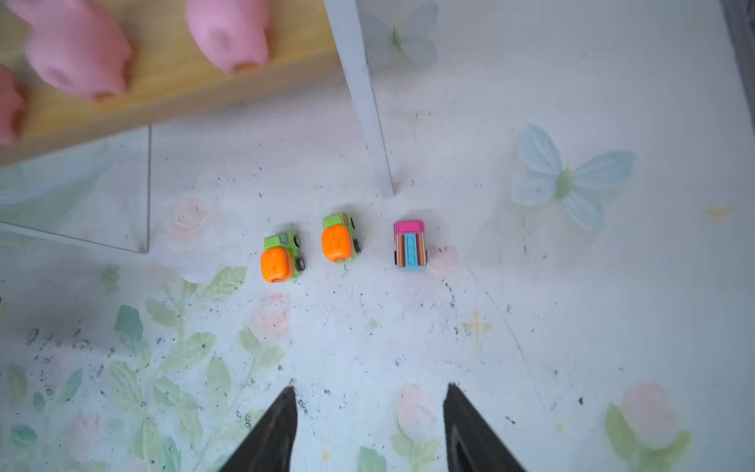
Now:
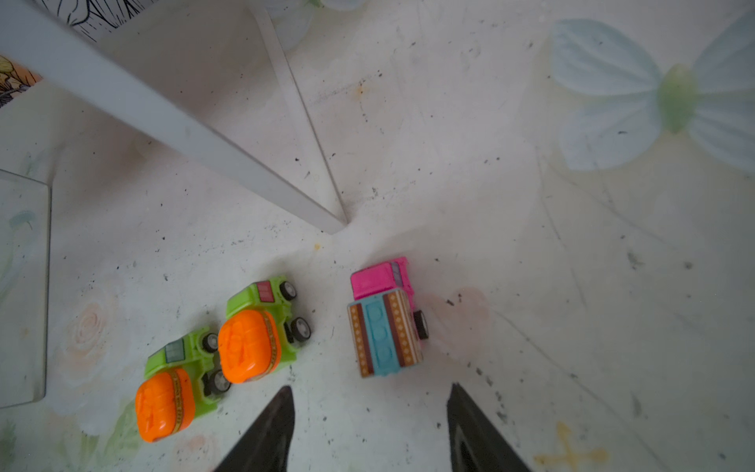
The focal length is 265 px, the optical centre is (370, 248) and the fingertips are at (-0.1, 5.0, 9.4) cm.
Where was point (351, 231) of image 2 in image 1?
[395, 200]
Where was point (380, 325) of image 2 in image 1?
[412, 246]
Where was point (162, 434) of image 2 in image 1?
[278, 278]
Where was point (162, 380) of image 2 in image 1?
[280, 251]
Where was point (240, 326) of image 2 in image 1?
[338, 231]
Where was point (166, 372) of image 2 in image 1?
[281, 248]
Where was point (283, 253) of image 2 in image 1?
[350, 201]
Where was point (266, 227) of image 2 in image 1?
[340, 183]
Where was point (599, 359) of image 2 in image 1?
[499, 288]
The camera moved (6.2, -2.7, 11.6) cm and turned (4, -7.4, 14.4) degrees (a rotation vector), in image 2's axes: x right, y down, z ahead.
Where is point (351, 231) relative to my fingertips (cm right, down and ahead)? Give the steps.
Same point in image 1: (395, 200)
Lens distortion: small
Corrected for the turn = (395, 200) rotated by (-4, 7.4, -14.4) degrees = (419, 209)
Shift in x = 419 − 351 = 68 px
Pixels from centre = 419 − 370 = 49 px
Depth = (focal length × move right − pixels from centre × move ahead) / shift = (265 × 6.2 − 49 × 11.6) / 68 = (1643 − 568.4) / 68 = 1074.6 / 68 = 15.8 cm
Right of the camera = (x − centre x) × depth / focal length = (351 − 370) × 15.8 / 265 = -1.1 cm
Down from the camera = (y − centre y) × depth / focal length = (231 − 248) × 15.8 / 265 = -1.0 cm
Offset = (right, down, depth) − fingertips = (-1.1, -1.0, 15.8) − (-0.1, 5.0, 9.4) = (-1.0, -6.0, 6.4) cm
If I closed now, would that point be between the fingertips? no
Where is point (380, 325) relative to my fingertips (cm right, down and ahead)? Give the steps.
Same point in image 1: (412, 246)
Lens distortion: small, but non-square pixels can throw off triangulation
Depth ≈ 10.8 cm
Right of the camera ≈ 0.4 cm
Down from the camera ≈ 2.9 cm
Offset = (right, down, depth) − fingertips = (0.4, 2.9, 10.8) − (-0.1, 5.0, 9.4) = (0.5, -2.1, 1.4) cm
If I closed now, would that point be between the fingertips? no
